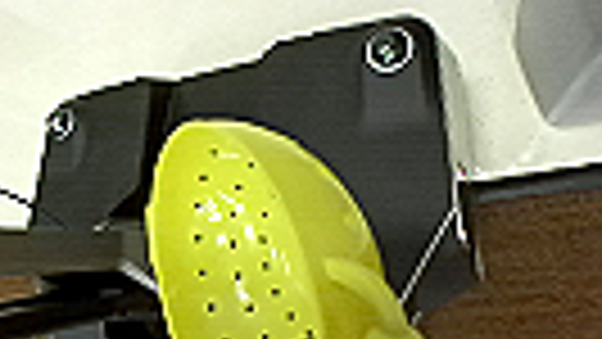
Q: Can you tell if the yellow-green bowl seen at column 255, row 273 is closer to the camera than point column 15, row 318?
(1) No
(2) Yes
A: 2
Q: Can you tell if point column 224, row 124 is closer to the camera than point column 106, row 128?
(1) No
(2) Yes
A: 2
Q: Can you tell if point column 282, row 174 is closer to the camera than point column 129, row 183?
(1) Yes
(2) No
A: 1
